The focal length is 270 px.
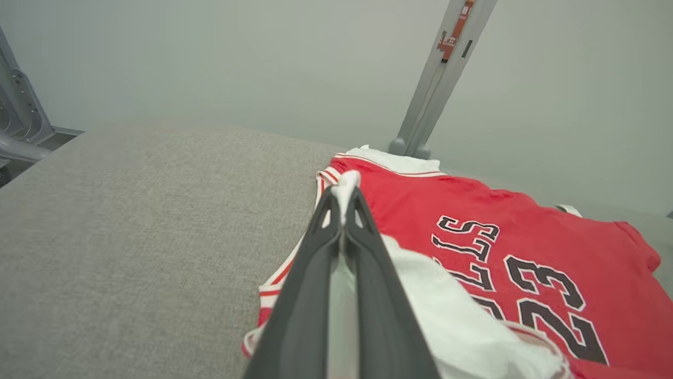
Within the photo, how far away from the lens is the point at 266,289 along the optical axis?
20.5 cm

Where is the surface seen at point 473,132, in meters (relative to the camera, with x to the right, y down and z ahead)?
(0.349, -0.143, 0.664)

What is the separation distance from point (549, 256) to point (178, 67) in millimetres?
777

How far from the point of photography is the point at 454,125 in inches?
25.89

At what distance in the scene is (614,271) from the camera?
0.292 m

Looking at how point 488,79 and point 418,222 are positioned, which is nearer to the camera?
point 418,222

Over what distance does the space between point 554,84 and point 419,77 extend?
0.296 meters

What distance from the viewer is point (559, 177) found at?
72.8 cm

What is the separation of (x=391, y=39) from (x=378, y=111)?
0.164 metres

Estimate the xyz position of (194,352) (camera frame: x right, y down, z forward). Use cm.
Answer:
(-9.3, 10.7, 17.2)

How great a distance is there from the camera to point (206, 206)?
0.848ft

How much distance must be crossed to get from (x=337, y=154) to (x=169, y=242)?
0.221m

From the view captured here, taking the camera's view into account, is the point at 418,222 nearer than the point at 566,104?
Yes

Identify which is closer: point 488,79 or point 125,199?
point 125,199

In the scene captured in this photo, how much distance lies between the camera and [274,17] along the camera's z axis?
0.530 metres

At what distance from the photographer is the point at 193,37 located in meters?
0.564

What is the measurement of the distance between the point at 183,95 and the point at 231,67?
158mm

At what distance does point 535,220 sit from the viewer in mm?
331

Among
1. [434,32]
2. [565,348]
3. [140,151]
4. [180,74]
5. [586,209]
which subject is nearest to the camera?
[565,348]

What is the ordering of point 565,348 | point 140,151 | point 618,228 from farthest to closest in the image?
1. point 618,228
2. point 140,151
3. point 565,348

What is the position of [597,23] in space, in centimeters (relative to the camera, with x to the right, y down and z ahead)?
(51.1, -32.5, 48.0)

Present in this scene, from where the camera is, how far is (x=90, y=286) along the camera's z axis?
0.617 feet

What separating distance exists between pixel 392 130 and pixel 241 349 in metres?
0.612
